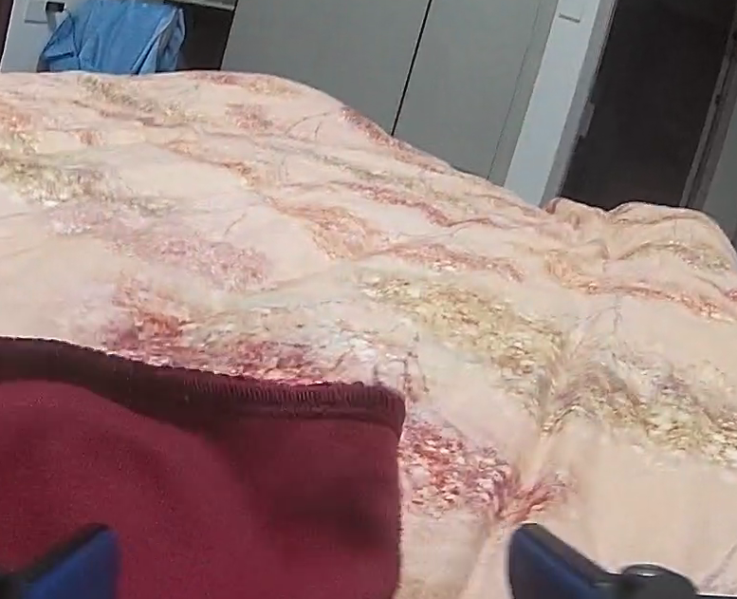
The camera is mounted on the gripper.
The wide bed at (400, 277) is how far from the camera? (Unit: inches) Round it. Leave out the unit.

20

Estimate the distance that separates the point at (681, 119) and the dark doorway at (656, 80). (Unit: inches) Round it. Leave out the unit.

11

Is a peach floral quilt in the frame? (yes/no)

Yes

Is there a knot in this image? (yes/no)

No

